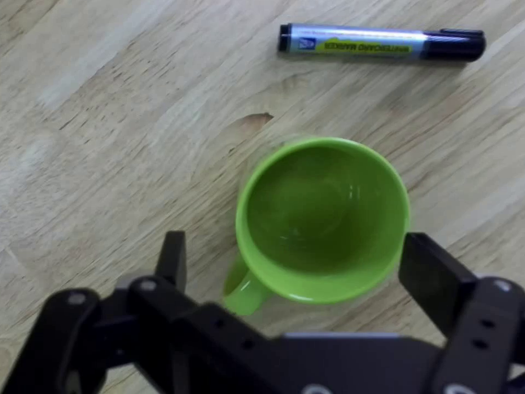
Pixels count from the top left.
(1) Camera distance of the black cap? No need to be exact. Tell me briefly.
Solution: It's about 250 millimeters away.
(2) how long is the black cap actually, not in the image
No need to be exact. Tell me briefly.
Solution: Around 37 millimeters, longest side.
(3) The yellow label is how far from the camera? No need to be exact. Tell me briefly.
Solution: The camera is 256 millimeters from the yellow label.
